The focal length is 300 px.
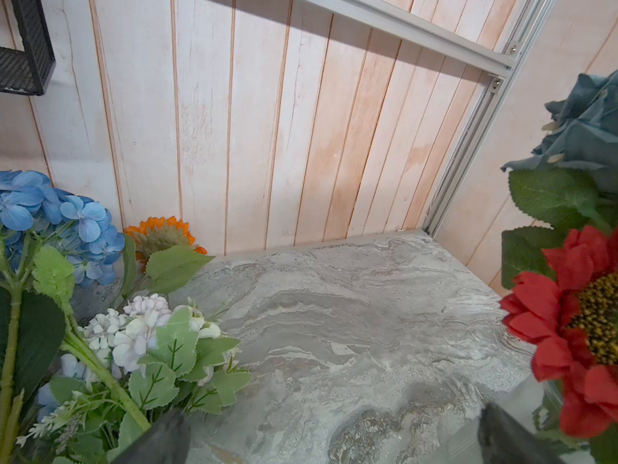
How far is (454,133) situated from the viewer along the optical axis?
26.97 inches

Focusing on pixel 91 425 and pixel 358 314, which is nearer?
pixel 91 425

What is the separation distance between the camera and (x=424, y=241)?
28.23 inches

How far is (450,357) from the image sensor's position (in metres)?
0.434

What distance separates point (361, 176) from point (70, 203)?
470mm

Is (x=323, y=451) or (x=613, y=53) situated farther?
(x=613, y=53)

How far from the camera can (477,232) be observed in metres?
0.713

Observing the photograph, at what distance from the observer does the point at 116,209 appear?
437 mm

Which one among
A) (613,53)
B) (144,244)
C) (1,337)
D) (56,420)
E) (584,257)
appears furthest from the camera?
(613,53)

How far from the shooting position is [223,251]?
0.553 metres

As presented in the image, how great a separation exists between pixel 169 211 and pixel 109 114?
13.8 cm

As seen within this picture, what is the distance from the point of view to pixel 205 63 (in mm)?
403

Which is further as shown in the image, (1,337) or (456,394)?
(456,394)

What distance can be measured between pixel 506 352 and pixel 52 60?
0.682 m

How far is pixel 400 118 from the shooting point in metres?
0.594

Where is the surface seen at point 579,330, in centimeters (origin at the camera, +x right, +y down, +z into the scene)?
(12.1, 4.1, 12.0)

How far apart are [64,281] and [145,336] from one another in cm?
10.8

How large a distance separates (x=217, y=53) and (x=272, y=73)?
7.8 centimetres

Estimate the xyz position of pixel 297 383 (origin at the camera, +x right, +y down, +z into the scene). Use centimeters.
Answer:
(-1.3, 17.6, 35.7)

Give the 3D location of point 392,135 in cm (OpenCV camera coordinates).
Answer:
(17.2, -18.3, 60.5)

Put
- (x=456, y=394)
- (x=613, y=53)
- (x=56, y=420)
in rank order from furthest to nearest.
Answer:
(x=613, y=53)
(x=456, y=394)
(x=56, y=420)

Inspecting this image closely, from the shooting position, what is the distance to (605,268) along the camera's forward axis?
0.420ft

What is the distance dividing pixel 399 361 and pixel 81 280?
1.378ft
